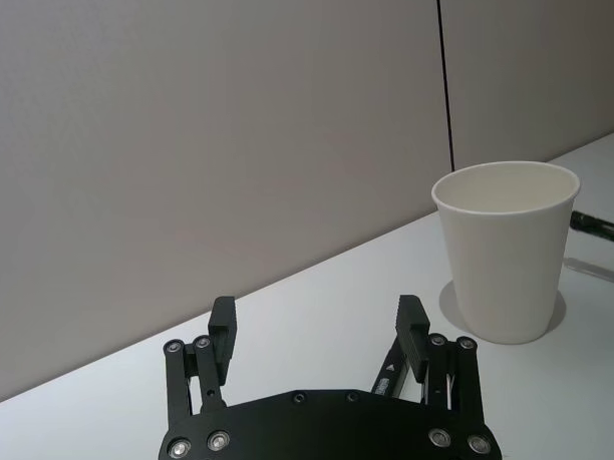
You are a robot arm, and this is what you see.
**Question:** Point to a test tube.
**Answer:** not in frame

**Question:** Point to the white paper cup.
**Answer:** (505, 250)

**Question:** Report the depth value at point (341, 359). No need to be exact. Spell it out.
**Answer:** twelve inches

